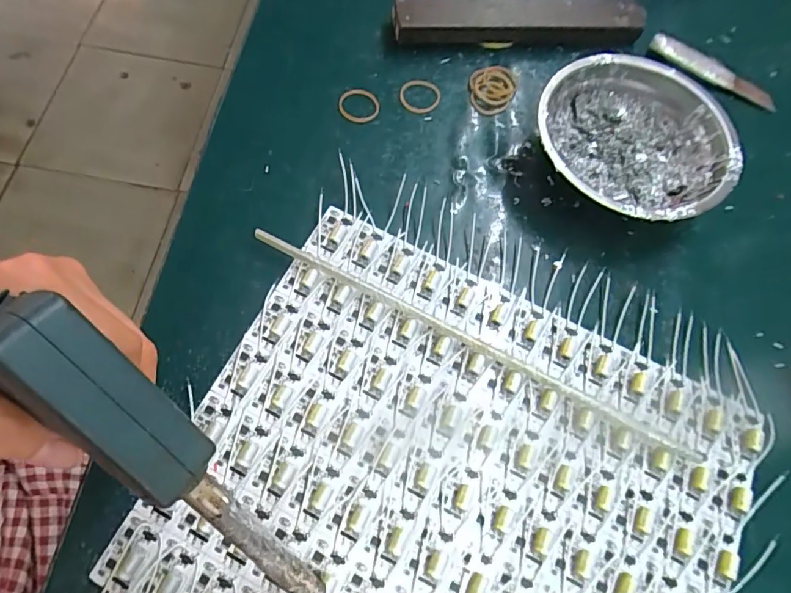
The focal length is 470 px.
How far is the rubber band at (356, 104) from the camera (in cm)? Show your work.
Endpoints: (337, 106), (380, 106)
Physical size ≈ 3.2 cm
Size in the image = 380 − 337 = 43 px
Distance = focal length × physical size / size in the image = 470 × 3.2 / 43 = 35.0 cm
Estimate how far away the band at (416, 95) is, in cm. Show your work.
Endpoints: (398, 97), (440, 97)
Physical size ≈ 3.2 cm
Size in the image = 440 − 398 = 42 px
Distance = focal length × physical size / size in the image = 470 × 3.2 / 42 = 35.8 cm
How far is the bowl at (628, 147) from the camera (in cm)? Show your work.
Endpoints: (539, 140), (739, 140)
Physical size ≈ 13.6 cm
Size in the image = 739 − 539 = 200 px
Distance = focal length × physical size / size in the image = 470 × 13.6 / 200 = 32.0 cm
